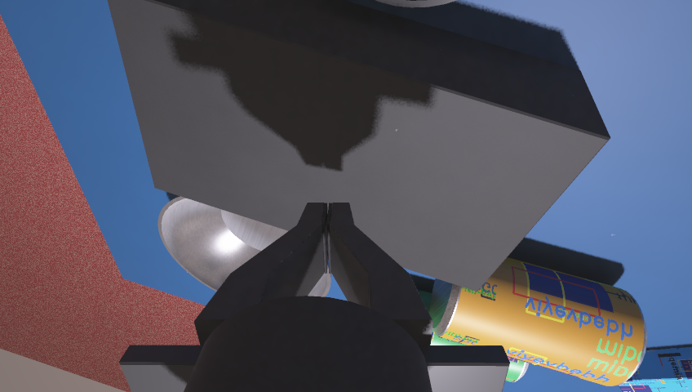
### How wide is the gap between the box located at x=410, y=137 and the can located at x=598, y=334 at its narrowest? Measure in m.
0.01

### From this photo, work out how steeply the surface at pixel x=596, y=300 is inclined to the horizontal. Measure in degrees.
89

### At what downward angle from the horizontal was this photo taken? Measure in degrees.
45

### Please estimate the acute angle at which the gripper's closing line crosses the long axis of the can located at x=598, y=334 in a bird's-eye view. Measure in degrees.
9

